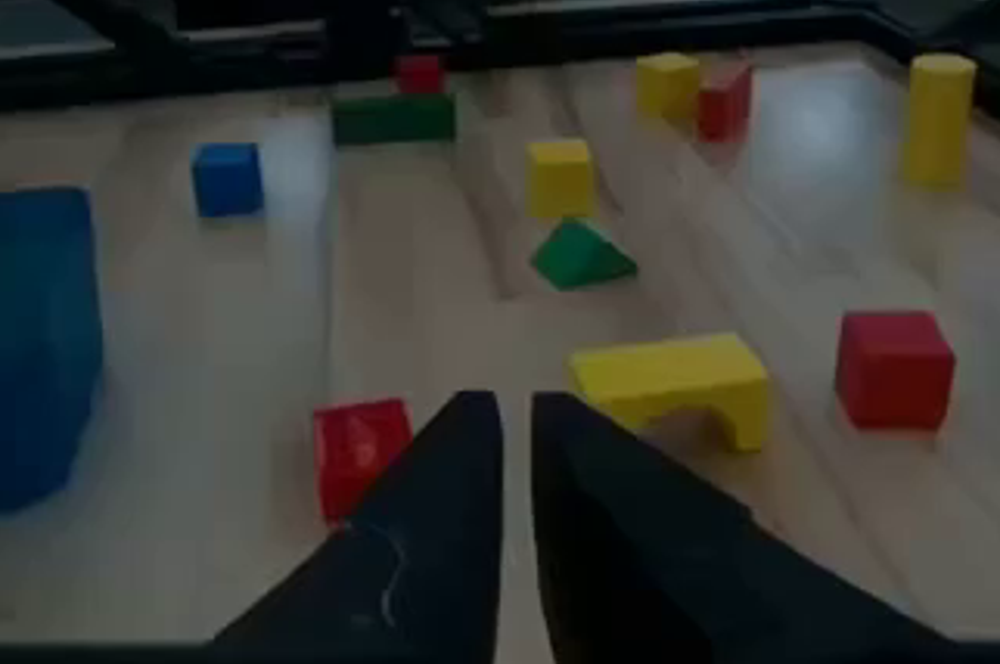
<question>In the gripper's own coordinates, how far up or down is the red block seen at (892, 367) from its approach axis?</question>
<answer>Down by 0.096m</answer>
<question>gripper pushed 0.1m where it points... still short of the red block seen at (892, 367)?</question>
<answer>Yes</answer>
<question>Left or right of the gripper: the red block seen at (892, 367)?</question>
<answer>right</answer>
